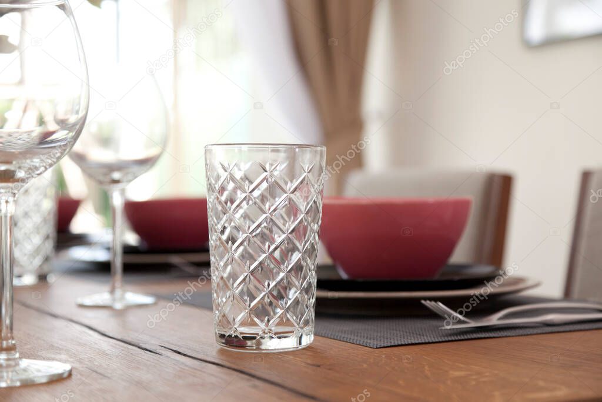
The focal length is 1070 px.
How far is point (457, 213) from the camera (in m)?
1.058
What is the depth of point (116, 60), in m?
1.078
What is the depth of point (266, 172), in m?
0.802
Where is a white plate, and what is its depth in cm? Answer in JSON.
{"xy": [438, 295], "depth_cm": 92.6}
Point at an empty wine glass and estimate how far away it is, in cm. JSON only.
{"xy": [121, 158], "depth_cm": 109.2}
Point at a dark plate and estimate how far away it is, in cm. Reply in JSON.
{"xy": [440, 282], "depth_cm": 94.7}
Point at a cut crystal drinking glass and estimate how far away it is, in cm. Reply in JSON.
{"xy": [265, 242], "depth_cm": 80.3}
